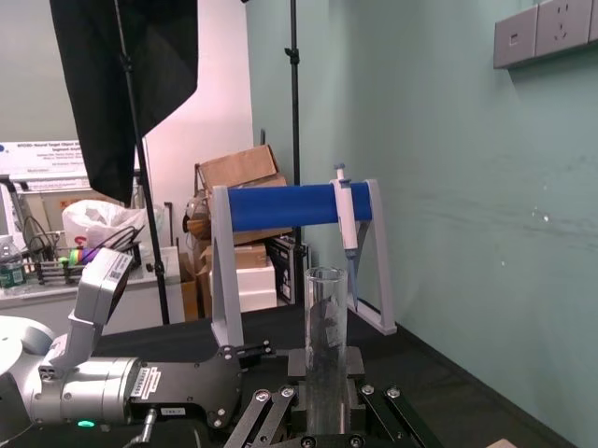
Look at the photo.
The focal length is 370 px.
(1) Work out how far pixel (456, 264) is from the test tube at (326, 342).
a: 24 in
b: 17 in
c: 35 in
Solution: c
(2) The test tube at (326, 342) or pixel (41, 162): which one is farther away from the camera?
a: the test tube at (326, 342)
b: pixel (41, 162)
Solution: b
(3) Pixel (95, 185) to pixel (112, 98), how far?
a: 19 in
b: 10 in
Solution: b
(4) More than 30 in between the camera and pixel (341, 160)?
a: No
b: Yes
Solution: b
